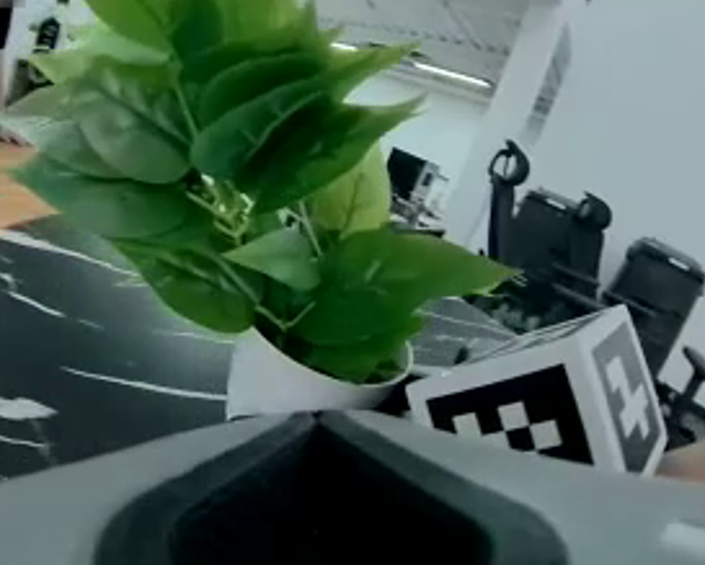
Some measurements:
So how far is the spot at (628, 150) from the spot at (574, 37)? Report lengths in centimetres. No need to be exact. 111 cm
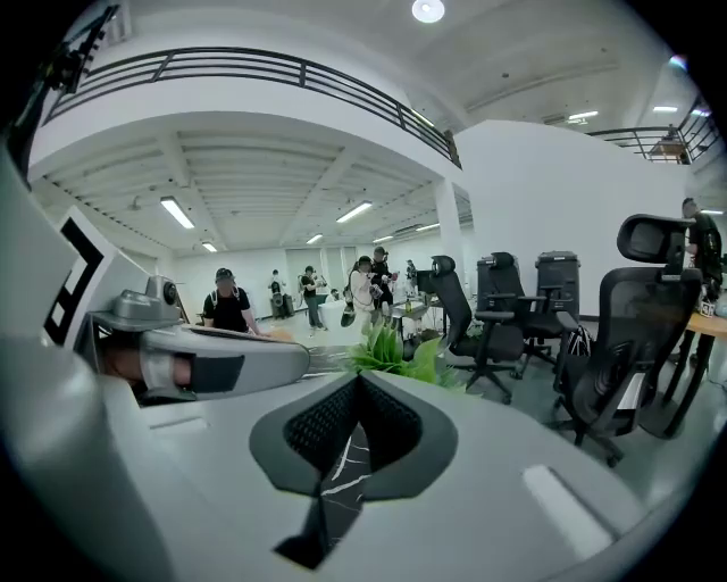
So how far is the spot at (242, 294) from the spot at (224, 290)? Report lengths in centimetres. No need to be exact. 25 cm
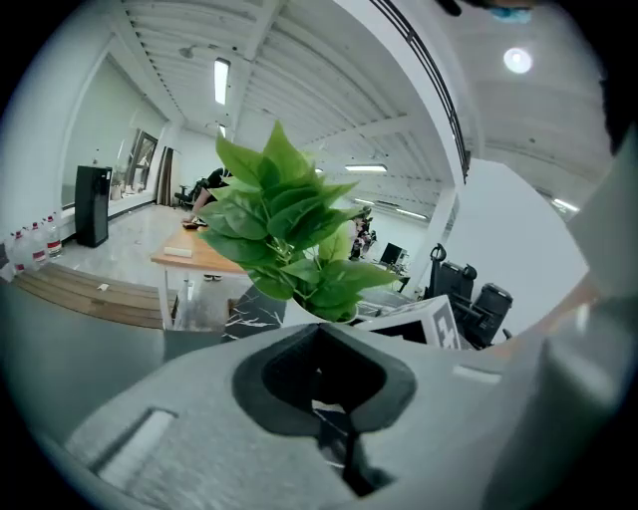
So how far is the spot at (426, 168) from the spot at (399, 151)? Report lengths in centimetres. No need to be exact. 68 cm
